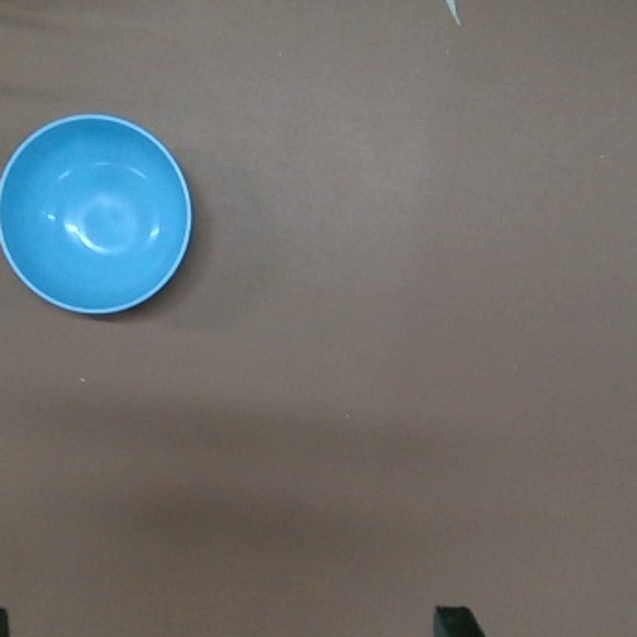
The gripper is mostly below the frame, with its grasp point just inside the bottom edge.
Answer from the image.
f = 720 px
Required end-effector translation to the blue bowl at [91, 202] in meters?
left 0.120 meters, up 0.139 meters, forward 0.375 meters
